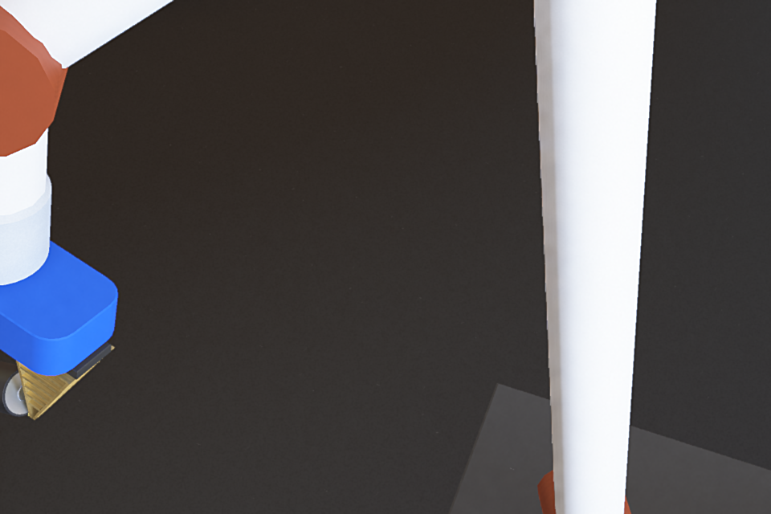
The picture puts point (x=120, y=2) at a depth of 32 centimetres.
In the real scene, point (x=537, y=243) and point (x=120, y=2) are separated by 191 centimetres, point to point.
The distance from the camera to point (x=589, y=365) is 50 centimetres.
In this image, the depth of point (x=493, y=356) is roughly 192 centimetres.
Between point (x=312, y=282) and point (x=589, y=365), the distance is 158 centimetres.
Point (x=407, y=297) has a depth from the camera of 203 centimetres.
